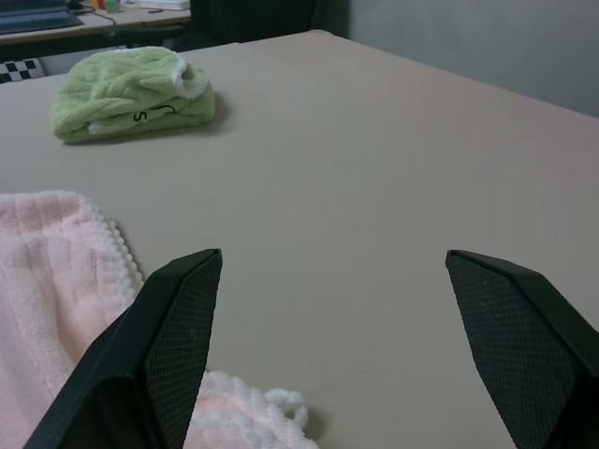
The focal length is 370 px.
larger camera distance point x=183, y=309 or point x=317, y=405	point x=317, y=405
larger camera distance point x=254, y=388 or point x=520, y=369	point x=254, y=388
larger camera distance point x=521, y=290 or point x=50, y=238	point x=50, y=238
camera-to-point x=60, y=138 distance (centimetres)	38.3
Euclidean point x=183, y=309–point x=254, y=388 (centimetres)	11.2
